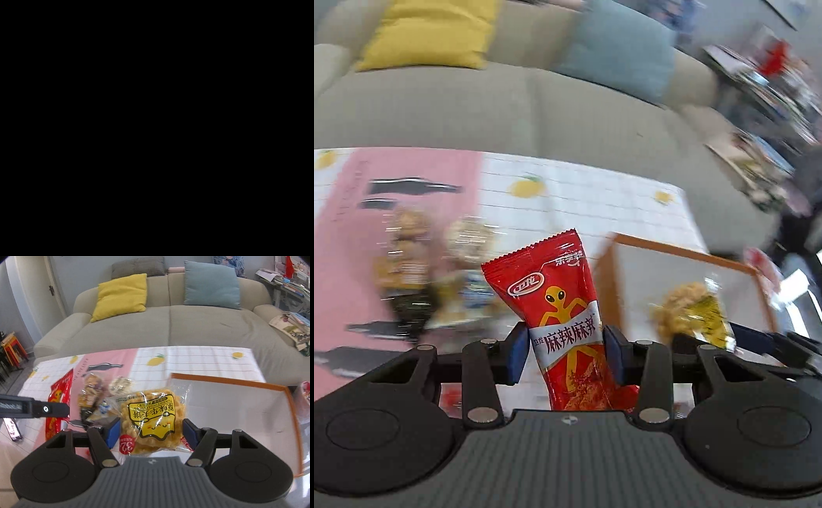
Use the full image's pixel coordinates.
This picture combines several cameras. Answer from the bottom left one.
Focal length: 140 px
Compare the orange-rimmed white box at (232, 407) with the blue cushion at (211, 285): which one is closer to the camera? the orange-rimmed white box
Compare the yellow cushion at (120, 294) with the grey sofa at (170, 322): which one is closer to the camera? the grey sofa
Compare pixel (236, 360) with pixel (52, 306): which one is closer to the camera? pixel (236, 360)
